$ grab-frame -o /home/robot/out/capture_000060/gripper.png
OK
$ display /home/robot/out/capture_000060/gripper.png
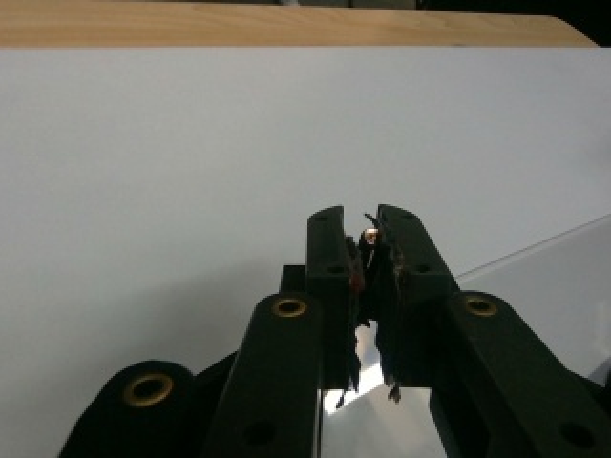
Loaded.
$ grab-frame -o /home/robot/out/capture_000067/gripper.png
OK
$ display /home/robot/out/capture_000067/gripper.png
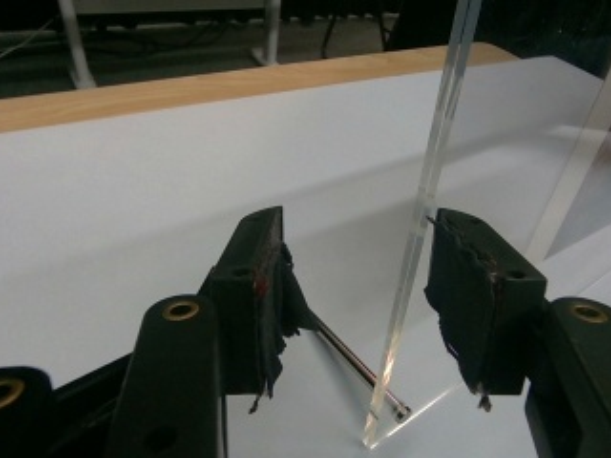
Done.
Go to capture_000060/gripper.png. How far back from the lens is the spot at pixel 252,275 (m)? 0.157
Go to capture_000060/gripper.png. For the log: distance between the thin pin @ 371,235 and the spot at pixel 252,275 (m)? 0.070
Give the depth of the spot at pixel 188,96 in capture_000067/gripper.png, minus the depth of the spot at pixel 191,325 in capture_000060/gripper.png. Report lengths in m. 0.254
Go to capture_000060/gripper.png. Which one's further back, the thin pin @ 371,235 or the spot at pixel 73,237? spot at pixel 73,237
